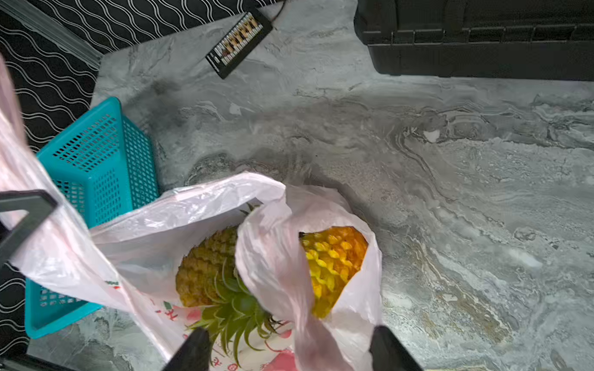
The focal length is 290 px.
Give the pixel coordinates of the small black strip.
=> <239, 43>
